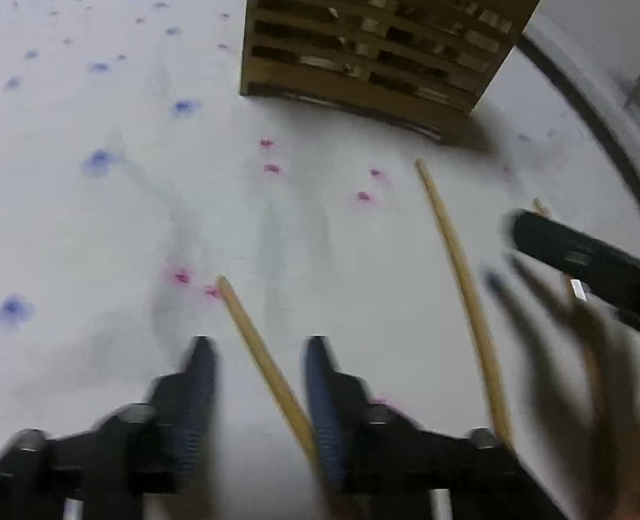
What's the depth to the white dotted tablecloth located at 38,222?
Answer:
11.9 cm or so.
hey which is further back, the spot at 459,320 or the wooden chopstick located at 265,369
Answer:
The spot at 459,320 is farther.
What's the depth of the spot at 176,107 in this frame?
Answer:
Looks like 17.2 cm.
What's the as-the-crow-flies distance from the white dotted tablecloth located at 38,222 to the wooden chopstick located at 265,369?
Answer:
Roughly 11.3 cm in a straight line.
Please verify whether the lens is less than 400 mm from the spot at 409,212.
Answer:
Yes
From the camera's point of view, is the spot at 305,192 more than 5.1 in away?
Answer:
Yes
